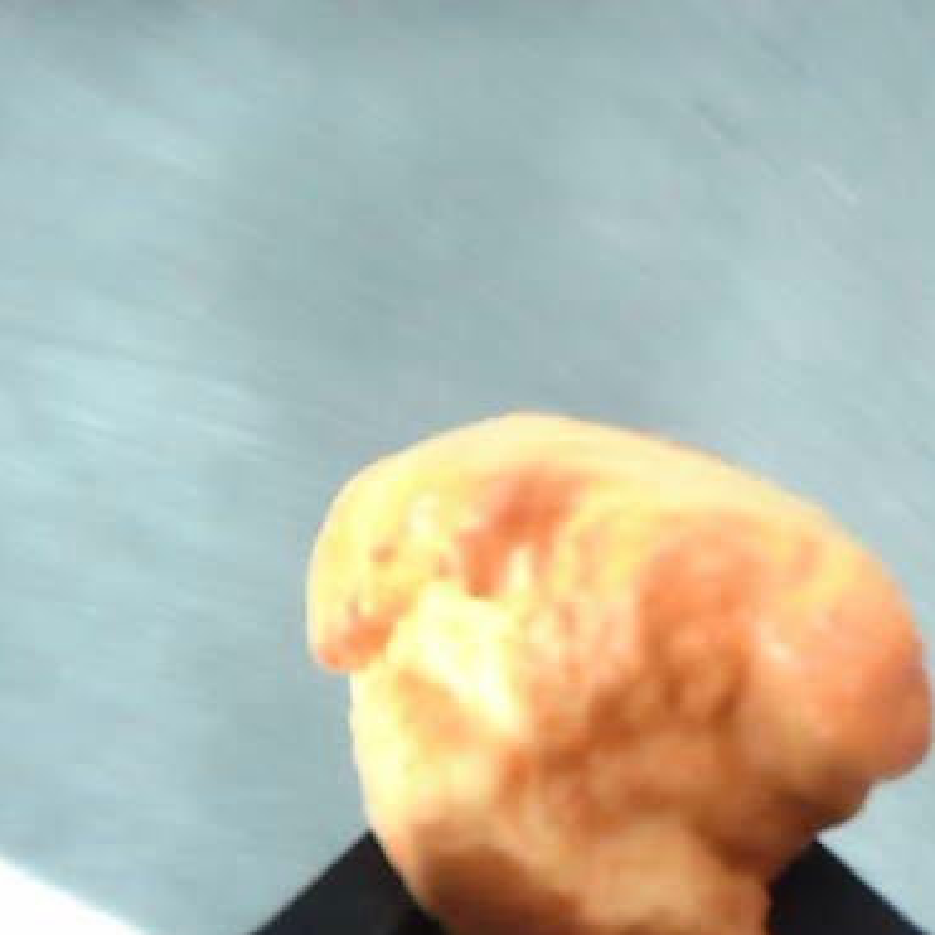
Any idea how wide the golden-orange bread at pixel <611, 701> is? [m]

Roughly 0.045 m.

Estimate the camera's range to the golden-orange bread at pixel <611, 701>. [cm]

Its depth is about 7.8 cm.

